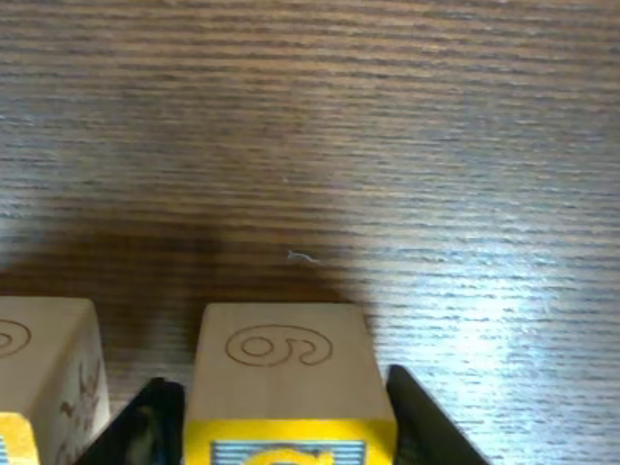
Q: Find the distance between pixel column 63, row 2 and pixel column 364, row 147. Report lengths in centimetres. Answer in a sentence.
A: The actual distance between pixel column 63, row 2 and pixel column 364, row 147 is close to 5.4 centimeters.
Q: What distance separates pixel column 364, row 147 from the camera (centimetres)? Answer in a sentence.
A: Looking through the camera, pixel column 364, row 147 is about 9.0 centimeters away.
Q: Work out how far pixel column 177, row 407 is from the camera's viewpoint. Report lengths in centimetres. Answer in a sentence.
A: As far as I can tell, pixel column 177, row 407 is 8.8 centimeters from the camera.
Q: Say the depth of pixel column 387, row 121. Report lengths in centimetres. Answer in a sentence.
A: The range from the camera to pixel column 387, row 121 is 8.8 centimeters.
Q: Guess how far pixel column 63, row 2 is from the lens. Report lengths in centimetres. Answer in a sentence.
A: The estimated depth of pixel column 63, row 2 from the camera is 7.6 centimeters.
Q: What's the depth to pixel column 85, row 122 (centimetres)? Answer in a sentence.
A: The range from the camera to pixel column 85, row 122 is 8.3 centimeters.
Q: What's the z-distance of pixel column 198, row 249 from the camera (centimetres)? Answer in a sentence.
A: The distance between the lens and pixel column 198, row 249 is 9.4 centimeters.
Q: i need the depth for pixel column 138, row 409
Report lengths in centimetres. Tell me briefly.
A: The scene depth at pixel column 138, row 409 is 7.8 centimeters.
